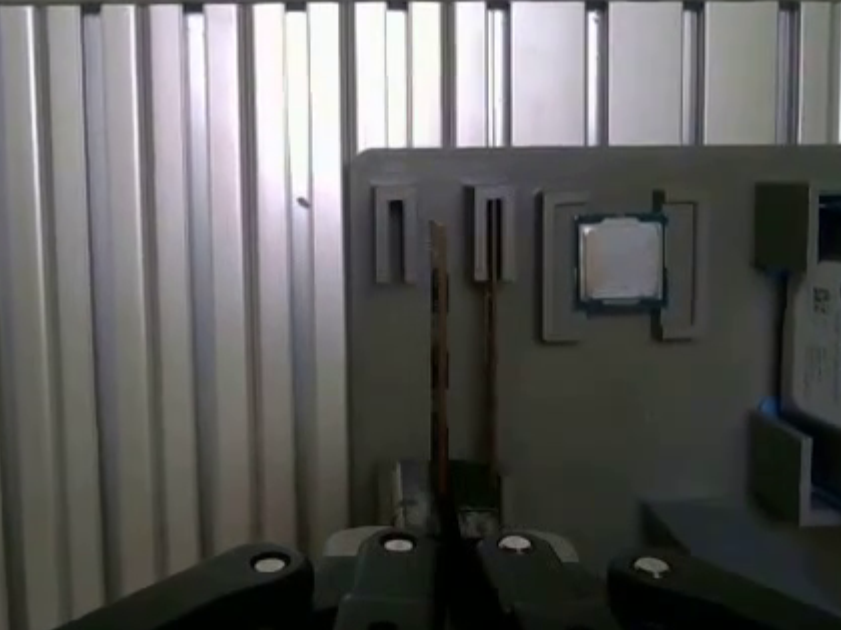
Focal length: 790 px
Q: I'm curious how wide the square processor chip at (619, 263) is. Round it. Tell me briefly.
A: My estimate is 0.03m.
